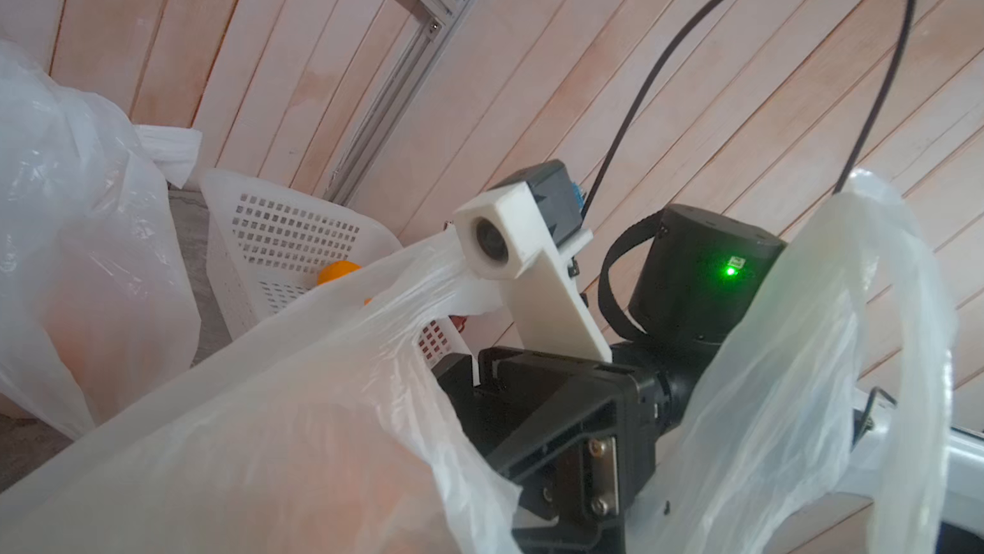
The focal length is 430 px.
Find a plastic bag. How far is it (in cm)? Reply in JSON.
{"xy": [59, 322], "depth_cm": 25.0}
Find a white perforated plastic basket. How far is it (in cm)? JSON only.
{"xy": [280, 232], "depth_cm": 52.2}
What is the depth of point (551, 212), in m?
0.16
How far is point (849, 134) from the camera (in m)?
0.56
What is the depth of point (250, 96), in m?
0.56
